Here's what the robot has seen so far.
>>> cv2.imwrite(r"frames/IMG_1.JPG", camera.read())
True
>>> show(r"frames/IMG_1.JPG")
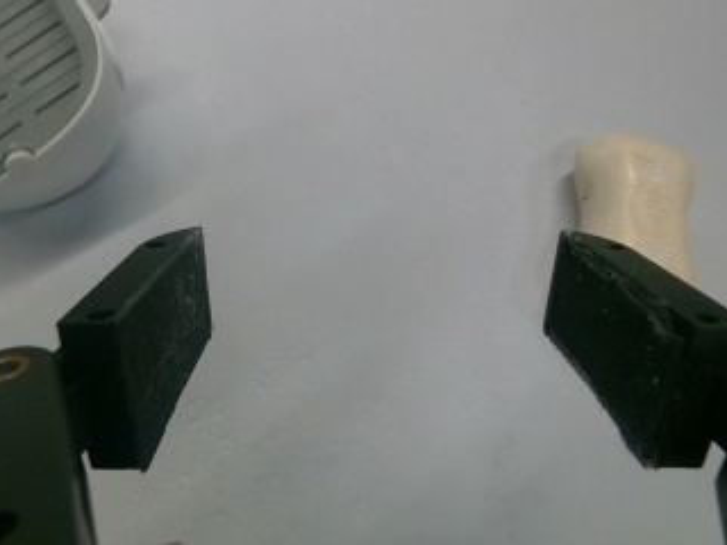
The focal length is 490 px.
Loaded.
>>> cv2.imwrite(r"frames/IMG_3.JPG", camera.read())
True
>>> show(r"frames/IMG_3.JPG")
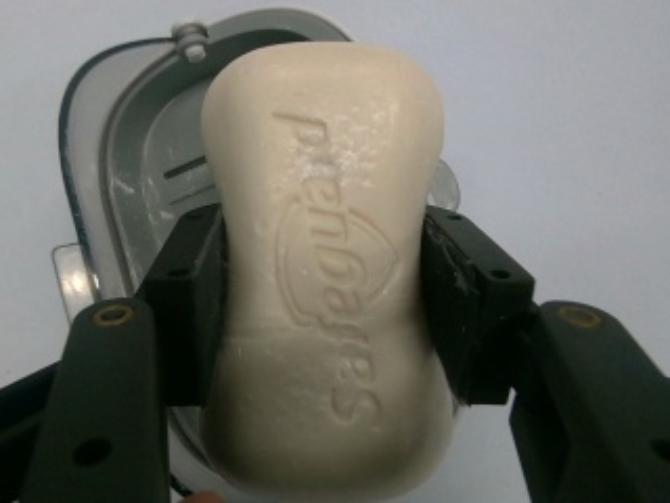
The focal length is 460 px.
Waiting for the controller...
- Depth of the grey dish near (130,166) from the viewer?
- 0.129 meters
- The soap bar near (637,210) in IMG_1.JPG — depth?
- 0.197 meters
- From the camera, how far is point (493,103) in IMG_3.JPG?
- 0.177 meters
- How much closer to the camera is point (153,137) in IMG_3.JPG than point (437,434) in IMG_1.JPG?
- 0.046 meters
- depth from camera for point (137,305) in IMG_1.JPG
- 0.076 meters
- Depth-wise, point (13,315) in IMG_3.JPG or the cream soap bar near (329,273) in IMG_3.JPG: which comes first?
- the cream soap bar near (329,273) in IMG_3.JPG
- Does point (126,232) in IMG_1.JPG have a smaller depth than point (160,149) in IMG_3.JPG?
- no
